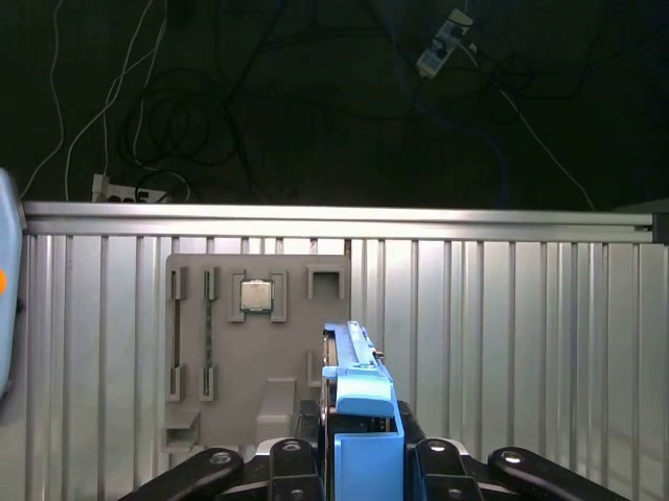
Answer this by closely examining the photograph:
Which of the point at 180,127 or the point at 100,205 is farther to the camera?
the point at 180,127

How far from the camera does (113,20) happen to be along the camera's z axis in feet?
4.18

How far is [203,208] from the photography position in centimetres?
47.2

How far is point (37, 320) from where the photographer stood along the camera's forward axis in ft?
1.51

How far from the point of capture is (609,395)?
0.50 metres

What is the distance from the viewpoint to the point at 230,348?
1.523 ft

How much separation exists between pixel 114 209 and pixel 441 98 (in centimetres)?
113.4

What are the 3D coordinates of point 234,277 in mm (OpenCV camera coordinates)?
(-111, 24, 458)

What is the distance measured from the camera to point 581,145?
4.422 ft

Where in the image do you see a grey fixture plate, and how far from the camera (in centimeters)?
(225, 354), 46.4 centimeters

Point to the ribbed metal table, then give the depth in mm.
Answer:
(503, 335), 491 mm

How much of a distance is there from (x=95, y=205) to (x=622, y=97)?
5.189ft

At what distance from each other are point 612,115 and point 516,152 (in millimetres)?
349

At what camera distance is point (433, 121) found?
132.2cm

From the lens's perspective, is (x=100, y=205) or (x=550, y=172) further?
(x=550, y=172)

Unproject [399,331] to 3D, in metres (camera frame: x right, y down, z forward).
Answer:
(0.076, 0.088, 0.484)

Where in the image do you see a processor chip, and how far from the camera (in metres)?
(256, 295), 0.456 metres

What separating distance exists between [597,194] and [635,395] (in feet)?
3.47

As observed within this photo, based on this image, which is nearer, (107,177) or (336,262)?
(336,262)

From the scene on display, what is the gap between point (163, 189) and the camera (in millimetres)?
1283

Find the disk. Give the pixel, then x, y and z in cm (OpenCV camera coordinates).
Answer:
(362, 403), at (0.9, 4.7, 13.1)
